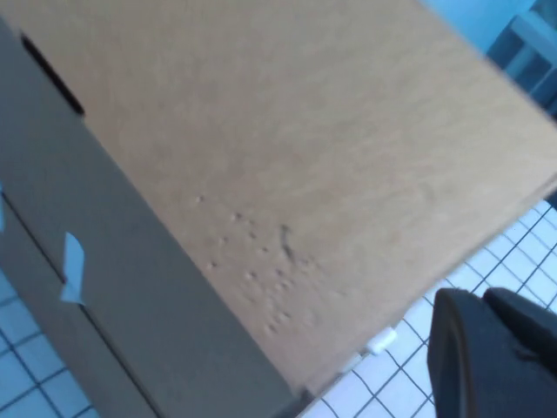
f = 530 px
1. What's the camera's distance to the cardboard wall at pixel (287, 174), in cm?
22.2 cm
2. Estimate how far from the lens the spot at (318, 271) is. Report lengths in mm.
200 mm
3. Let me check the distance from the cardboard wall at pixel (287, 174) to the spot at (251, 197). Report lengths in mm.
22 mm
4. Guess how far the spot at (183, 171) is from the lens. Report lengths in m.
0.205 m
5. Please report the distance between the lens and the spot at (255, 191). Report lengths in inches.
8.3 in
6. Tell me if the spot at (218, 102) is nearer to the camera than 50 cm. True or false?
true
